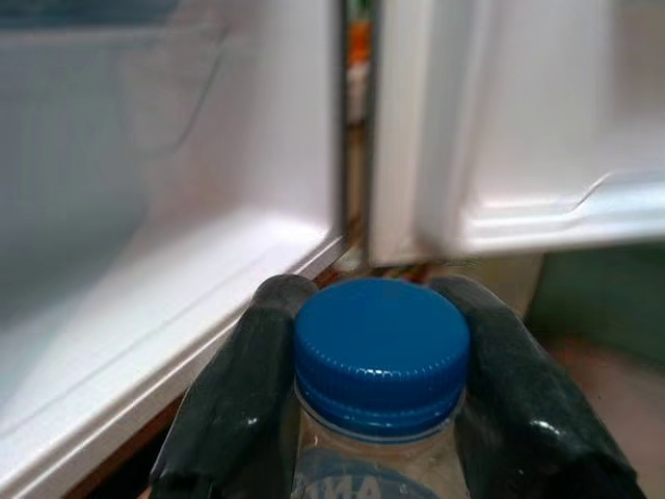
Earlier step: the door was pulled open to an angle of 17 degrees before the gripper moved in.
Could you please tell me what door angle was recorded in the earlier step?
The recorded door angle was 17 degrees.

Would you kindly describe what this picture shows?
Two dark gripper fingers hold a clear bottle with a blue cap in front of what looks like an open white refrigerator.

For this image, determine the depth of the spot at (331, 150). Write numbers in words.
thirty-five centimetres

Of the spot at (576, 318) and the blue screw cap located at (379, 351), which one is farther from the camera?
the spot at (576, 318)

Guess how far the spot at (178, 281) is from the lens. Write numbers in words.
thirty-four centimetres

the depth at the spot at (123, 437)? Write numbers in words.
twenty-four centimetres

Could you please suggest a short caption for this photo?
Gripped bottle by an open fridge

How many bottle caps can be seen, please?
One

